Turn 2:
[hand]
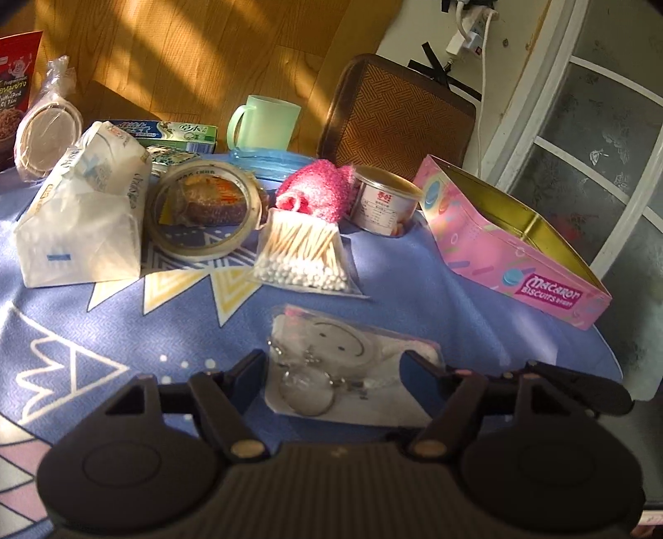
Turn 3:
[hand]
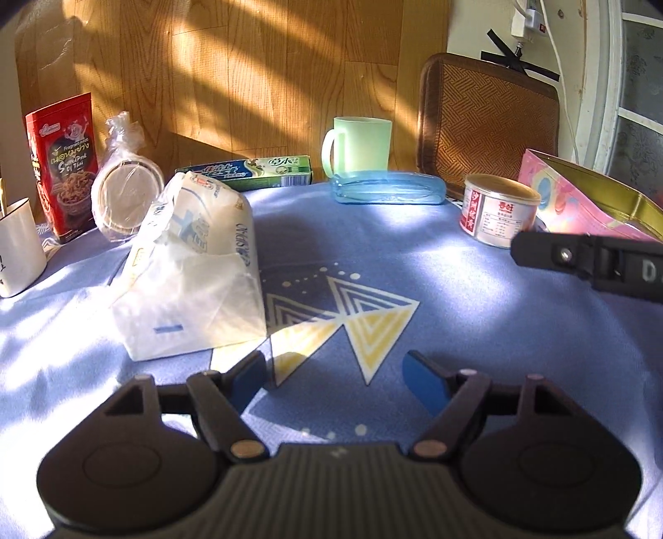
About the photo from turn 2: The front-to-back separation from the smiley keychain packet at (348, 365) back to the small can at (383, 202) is 15.5 cm.
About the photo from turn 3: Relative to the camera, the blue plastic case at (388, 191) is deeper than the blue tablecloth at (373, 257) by 9.6 cm.
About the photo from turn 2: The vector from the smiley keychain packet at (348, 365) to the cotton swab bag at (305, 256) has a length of 9.2 cm.
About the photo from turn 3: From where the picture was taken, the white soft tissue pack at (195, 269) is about 14.2 cm away.
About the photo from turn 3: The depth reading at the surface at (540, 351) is 17.1 cm.
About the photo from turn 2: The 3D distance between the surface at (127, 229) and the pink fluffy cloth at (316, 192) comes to 15.9 cm.
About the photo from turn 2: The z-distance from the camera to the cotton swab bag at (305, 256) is 22.0 cm.
